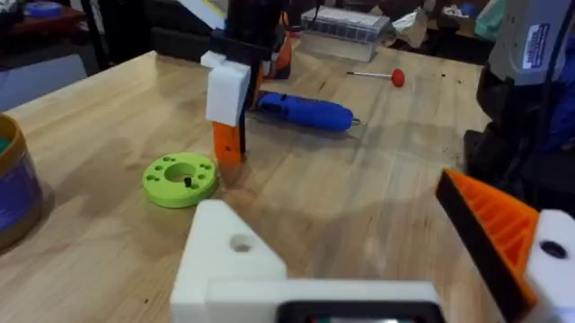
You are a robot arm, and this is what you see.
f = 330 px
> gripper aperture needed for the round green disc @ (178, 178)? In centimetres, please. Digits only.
8.7
